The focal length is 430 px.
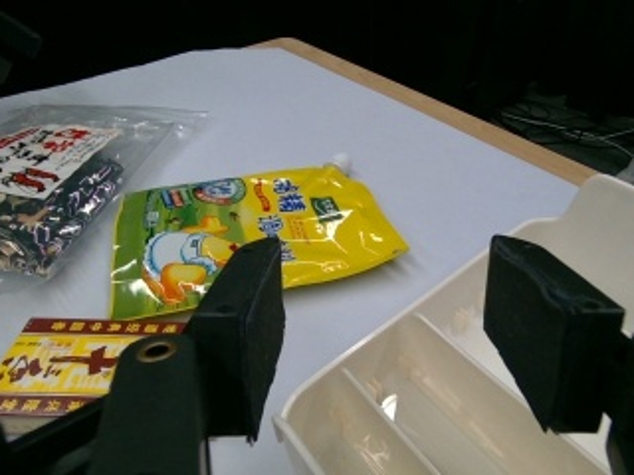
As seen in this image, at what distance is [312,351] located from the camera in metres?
0.268

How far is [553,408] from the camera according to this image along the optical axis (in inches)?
2.77

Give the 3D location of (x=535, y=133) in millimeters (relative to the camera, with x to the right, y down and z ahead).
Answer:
(916, -436, 1734)

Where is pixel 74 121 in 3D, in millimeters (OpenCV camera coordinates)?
(-253, -122, 468)

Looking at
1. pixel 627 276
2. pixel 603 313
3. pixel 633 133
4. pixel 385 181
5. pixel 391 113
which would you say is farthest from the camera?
pixel 633 133

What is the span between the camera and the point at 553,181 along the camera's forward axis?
393 mm

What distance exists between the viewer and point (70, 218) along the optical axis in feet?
1.092

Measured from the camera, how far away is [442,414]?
0.224 metres

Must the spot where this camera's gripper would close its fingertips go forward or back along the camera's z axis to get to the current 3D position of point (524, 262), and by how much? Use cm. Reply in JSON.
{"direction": "back", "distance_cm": 3.0}

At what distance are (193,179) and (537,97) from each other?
2048 mm

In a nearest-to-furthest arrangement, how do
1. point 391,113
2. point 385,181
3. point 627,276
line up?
point 627,276
point 385,181
point 391,113

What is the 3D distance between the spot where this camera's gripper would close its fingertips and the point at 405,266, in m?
0.214

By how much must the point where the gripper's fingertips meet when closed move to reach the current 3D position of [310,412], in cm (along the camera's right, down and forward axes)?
(-2.0, 7.3, 8.5)

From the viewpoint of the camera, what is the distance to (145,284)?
290mm

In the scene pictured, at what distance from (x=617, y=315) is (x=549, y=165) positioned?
1.387 ft

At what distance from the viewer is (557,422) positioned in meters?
0.071

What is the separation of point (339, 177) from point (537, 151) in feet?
0.776

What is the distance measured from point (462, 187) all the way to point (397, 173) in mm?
62

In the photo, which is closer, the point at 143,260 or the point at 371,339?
the point at 371,339

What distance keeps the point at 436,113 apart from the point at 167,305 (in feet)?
1.298

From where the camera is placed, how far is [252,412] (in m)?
0.075

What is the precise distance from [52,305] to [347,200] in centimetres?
22.3

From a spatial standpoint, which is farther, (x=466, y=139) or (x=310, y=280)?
(x=466, y=139)

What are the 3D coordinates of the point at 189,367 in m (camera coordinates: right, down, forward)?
(-0.018, 0.019, 0.064)

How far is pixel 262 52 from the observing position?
639mm

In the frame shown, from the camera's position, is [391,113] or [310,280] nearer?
[310,280]

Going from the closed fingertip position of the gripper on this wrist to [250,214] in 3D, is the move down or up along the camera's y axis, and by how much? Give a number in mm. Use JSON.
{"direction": "up", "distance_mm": 25}
